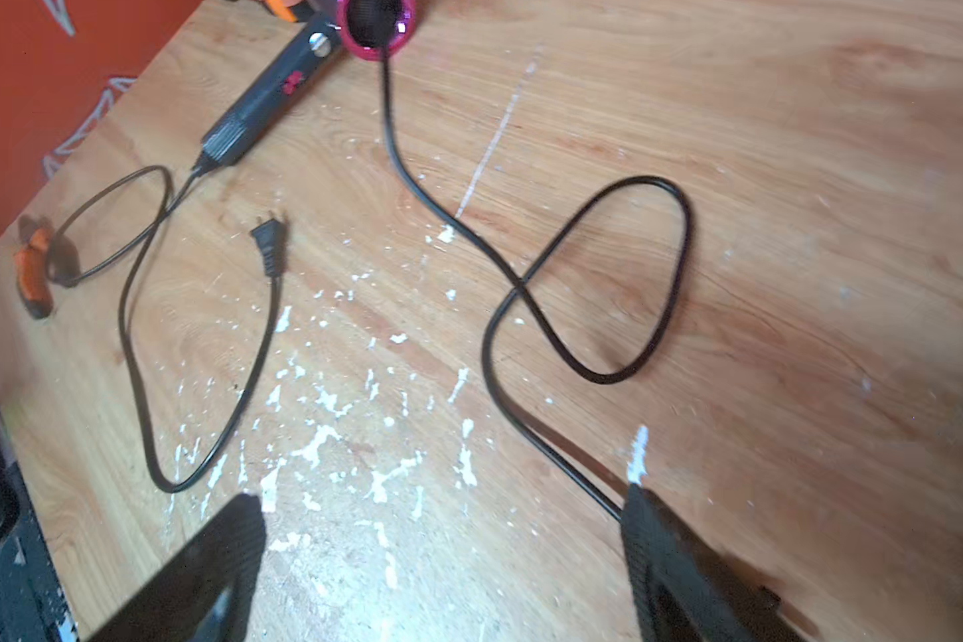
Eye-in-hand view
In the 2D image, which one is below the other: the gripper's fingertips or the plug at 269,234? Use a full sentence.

The gripper's fingertips appear below the plug at 269,234 in the 2D image.

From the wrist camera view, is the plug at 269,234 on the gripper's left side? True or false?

true

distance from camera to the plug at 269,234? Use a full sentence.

The depth at the plug at 269,234 is 368 millimetres.

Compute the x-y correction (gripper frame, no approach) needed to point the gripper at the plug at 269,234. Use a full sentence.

To line the gripper up with the plug at 269,234 in its own frame, it should move 147 millimetres left and 57 millimetres down.

